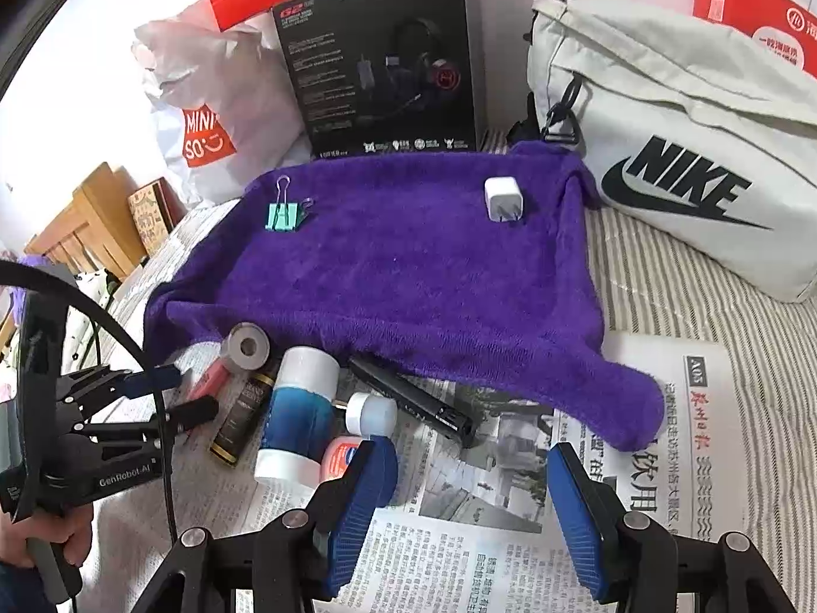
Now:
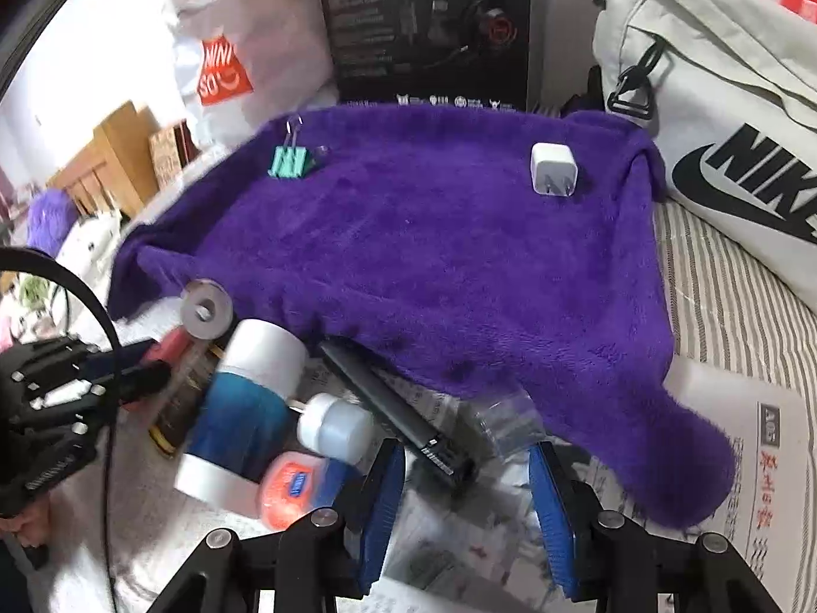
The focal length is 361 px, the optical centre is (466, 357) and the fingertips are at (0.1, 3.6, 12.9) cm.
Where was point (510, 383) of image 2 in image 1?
[489, 367]
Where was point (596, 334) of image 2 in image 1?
[545, 327]
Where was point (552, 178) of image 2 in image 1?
[503, 207]
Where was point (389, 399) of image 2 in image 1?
[407, 388]
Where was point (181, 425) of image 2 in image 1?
[239, 438]
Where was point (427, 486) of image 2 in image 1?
[442, 444]
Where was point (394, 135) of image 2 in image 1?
[368, 184]
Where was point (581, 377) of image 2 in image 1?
[536, 356]
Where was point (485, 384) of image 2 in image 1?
[472, 370]
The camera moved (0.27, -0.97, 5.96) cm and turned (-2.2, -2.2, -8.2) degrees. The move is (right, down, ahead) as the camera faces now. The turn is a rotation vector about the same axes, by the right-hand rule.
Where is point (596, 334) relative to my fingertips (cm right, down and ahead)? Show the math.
In image 1: (545, 327)
Lens distortion: too large to triangulate
Estimated depth: about 14.5 cm
Right of the camera: about 5.5 cm
Down from the camera: about -1.0 cm
From the fingertips = (right, down, depth) - fingertips = (5.5, -1.0, 14.5) - (0.1, 3.6, 12.9) = (5.4, -4.6, 1.6) cm
Between the fingers? no
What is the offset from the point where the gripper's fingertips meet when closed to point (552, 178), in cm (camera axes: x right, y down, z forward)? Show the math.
In image 1: (503, 207)
Lens distortion: too large to triangulate
Estimated depth: about 20.4 cm
Right of the camera: about 5.4 cm
Down from the camera: about -11.4 cm
From the fingertips = (right, down, depth) - fingertips = (5.4, -11.4, 20.4) - (0.1, 3.6, 12.9) = (5.3, -15.0, 7.5) cm
Between the fingers? no
